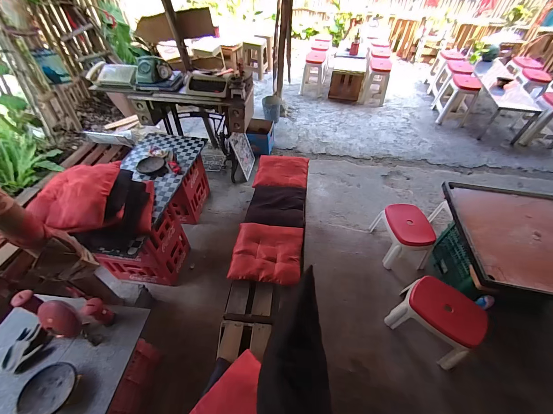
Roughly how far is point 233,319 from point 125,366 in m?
0.43

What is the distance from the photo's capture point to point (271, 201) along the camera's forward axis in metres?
1.46

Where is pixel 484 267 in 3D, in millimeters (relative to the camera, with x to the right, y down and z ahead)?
(987, 287, 1167)

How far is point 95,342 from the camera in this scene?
0.97 meters

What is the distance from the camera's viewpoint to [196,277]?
1.54 meters

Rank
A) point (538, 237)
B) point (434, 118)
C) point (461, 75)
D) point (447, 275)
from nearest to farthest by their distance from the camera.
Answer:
point (538, 237)
point (447, 275)
point (461, 75)
point (434, 118)

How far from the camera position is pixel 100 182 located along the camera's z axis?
102.9cm

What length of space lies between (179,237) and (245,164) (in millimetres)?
862

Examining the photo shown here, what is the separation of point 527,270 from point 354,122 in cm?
182.9

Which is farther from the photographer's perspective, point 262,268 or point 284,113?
point 284,113

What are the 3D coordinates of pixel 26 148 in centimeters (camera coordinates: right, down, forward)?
(-166.0, -38.6, 163.8)

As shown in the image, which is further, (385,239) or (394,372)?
(385,239)

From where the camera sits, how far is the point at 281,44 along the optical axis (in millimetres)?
2202

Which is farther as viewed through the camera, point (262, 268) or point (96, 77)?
point (96, 77)

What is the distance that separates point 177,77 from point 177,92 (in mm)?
139

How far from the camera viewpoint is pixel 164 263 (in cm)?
136.3

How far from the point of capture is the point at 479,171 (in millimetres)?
1996

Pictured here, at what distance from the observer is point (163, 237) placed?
1.32 meters

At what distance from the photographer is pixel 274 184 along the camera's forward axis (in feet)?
5.20

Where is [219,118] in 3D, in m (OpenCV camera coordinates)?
(-0.436, -0.681, 1.900)

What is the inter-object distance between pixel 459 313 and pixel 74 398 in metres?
1.59

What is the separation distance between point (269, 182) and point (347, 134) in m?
1.23

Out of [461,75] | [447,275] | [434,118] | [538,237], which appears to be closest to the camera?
[538,237]
